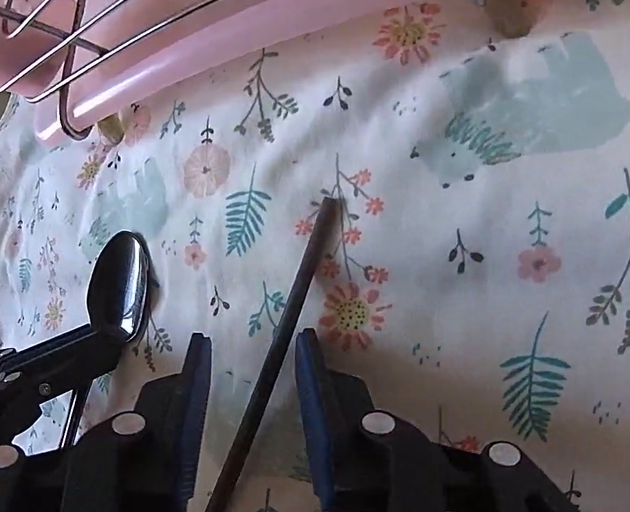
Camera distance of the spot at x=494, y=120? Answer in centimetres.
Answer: 10.8 centimetres
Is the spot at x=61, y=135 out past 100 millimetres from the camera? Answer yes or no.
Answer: Yes
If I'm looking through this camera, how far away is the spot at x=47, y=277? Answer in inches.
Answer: 8.3 inches
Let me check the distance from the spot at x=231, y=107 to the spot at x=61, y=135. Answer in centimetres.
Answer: 9.4 centimetres
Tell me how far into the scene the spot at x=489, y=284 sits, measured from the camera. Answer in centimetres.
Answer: 10.7 centimetres
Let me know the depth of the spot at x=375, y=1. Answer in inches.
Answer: 4.0 inches
